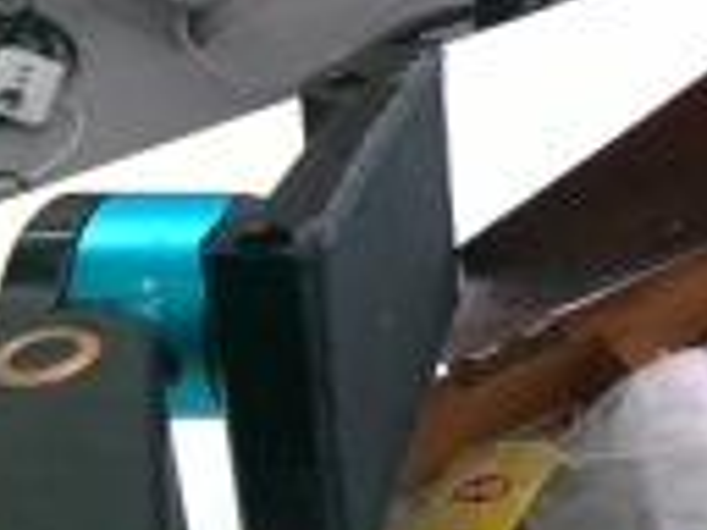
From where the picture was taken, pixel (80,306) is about 8 centimeters away.
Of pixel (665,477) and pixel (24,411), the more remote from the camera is pixel (665,477).
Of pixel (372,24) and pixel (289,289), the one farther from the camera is pixel (372,24).
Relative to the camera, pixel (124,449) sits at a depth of 7 centimeters.
